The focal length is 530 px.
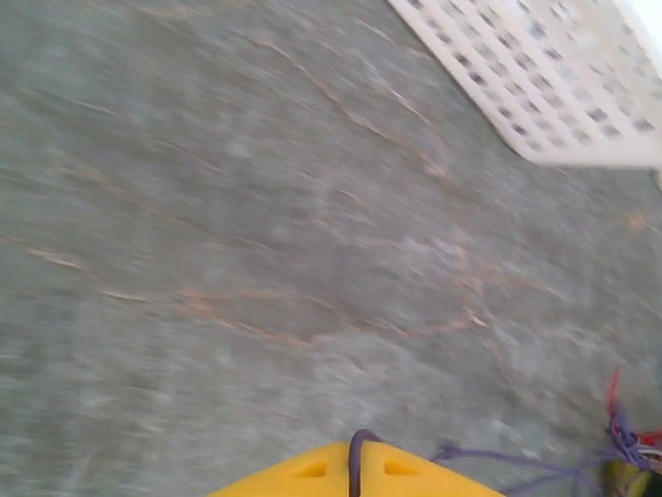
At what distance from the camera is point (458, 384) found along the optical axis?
0.226m

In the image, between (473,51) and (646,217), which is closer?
(473,51)

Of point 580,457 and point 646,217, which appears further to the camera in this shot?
point 646,217

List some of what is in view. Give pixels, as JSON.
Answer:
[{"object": "purple cable", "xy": [514, 457]}]

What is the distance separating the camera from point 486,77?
0.726ft

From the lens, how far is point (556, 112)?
20.9cm

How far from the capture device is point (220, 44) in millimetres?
191

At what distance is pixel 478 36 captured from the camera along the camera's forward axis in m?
0.204

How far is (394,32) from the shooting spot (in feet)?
0.767

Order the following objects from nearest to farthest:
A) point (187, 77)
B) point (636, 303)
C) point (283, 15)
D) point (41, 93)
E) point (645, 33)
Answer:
point (645, 33), point (41, 93), point (187, 77), point (283, 15), point (636, 303)

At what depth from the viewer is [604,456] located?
10.59 inches

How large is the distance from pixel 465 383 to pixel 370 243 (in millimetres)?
77

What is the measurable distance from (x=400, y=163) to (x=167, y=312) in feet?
0.376

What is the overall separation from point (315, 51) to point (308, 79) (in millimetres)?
13

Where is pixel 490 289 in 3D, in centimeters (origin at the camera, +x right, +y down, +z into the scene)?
(7.5, 1.9, 24.3)

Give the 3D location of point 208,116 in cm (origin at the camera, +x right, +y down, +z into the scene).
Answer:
(-4.2, -4.6, 18.6)

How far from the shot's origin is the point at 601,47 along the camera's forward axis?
16.6 cm

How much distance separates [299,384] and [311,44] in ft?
0.431
